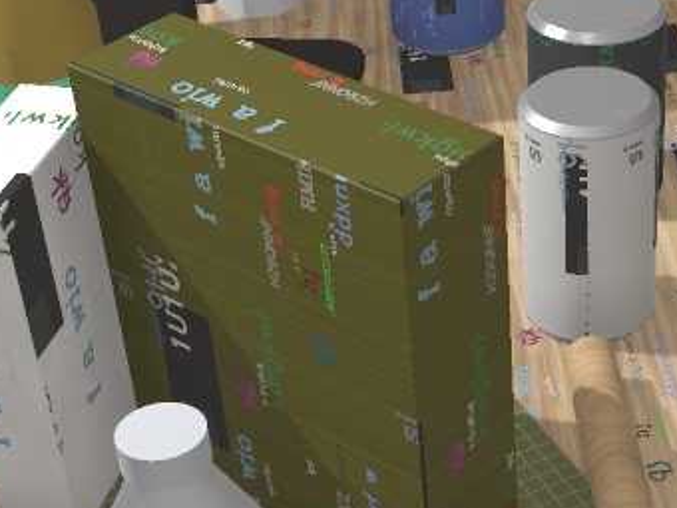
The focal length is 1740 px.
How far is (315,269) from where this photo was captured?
65.9cm

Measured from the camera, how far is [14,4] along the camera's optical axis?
2.802ft

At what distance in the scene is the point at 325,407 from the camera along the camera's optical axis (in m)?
0.698

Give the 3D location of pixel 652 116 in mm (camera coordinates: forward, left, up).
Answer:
(796, -143, 63)

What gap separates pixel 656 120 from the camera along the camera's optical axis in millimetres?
800

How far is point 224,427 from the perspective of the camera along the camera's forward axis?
762mm

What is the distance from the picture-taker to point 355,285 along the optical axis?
646 millimetres

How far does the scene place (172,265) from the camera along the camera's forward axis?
729mm

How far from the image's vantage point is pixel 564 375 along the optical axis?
2.735 ft

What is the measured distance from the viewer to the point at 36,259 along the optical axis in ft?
2.317
